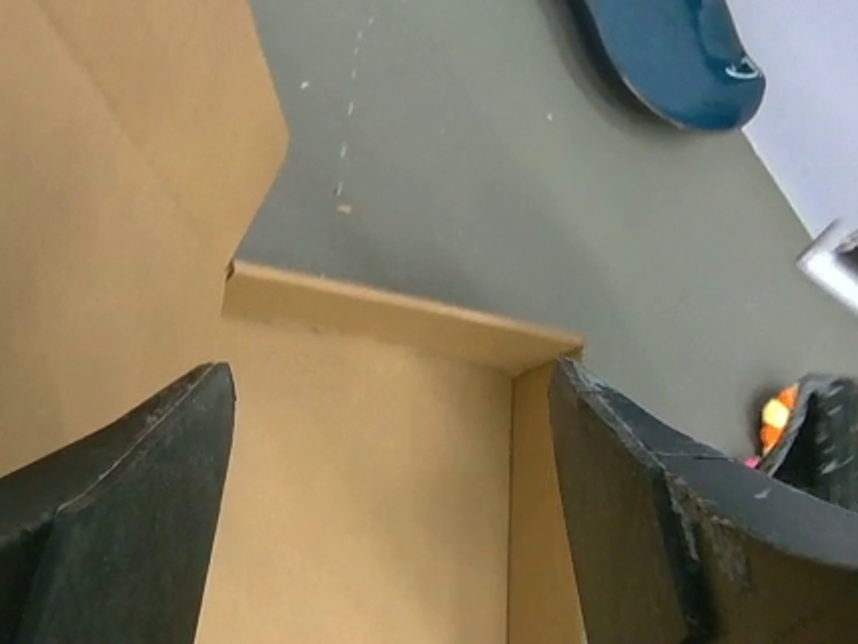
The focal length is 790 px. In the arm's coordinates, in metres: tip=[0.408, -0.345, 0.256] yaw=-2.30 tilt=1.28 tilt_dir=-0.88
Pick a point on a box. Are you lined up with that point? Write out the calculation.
Box: pixel (379, 634)
Going straight down, the gripper lands at: (155, 492)
Offset right in the picture ≈ 0.112 m
Offset up in the picture ≈ -0.059 m
Picture right, in the arm's axes = (cos(yaw), sin(yaw)) = (cos(-2.30), sin(-2.30)) = (-0.666, -0.746)
Picture up, in the arm's axes = (-sin(yaw), cos(yaw)) = (0.746, -0.666)
Move = offset right · picture right + offset up · picture up = 0.112 · (-0.666, -0.746) + (-0.059) · (0.746, -0.666) = (-0.119, -0.044) m
New position = tip + move = (0.408, -0.345) + (-0.119, -0.044) = (0.289, -0.389) m
Length of the move = √((-0.119)² + (-0.044)²) = 0.127 m
Lined up (within 0.02 m)? 0.127 ≥ 0.02, so no
